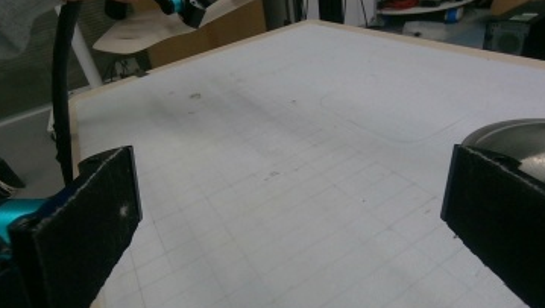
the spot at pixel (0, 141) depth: 213.3 cm
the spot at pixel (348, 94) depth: 41.0 cm
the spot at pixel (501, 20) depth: 138.9 cm
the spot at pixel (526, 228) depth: 6.9 cm
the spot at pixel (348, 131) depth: 34.2 cm
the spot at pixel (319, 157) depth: 31.2 cm
